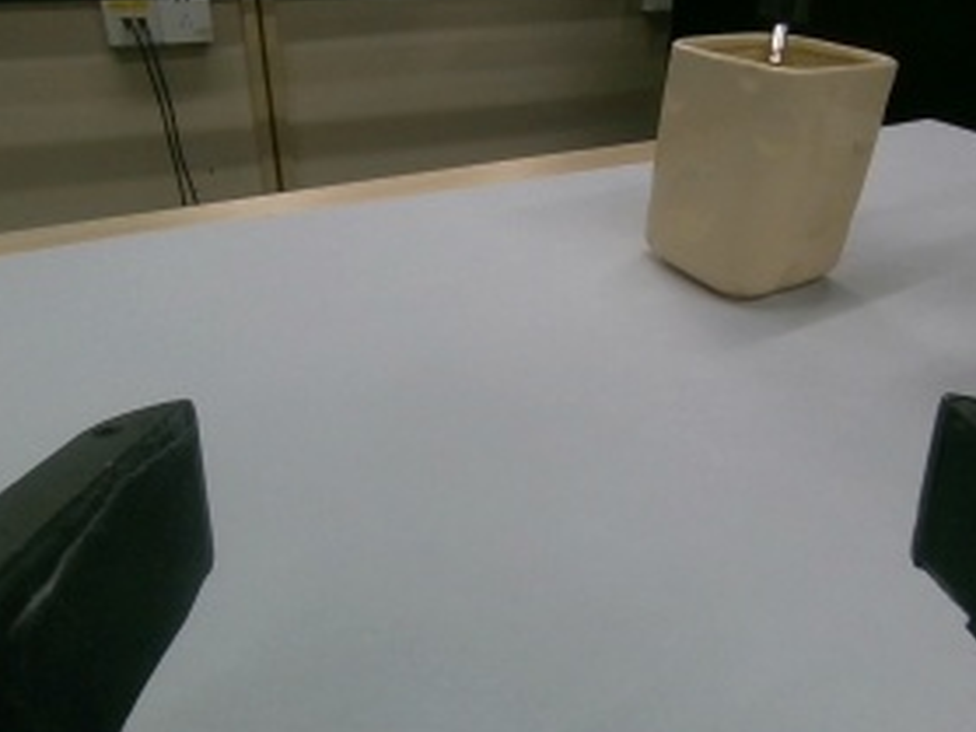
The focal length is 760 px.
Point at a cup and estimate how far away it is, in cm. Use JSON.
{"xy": [767, 134], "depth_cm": 32.0}
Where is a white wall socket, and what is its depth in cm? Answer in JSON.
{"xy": [180, 19], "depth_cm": 127.8}
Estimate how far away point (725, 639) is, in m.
0.201
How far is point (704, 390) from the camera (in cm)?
30.2
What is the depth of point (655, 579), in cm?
21.9
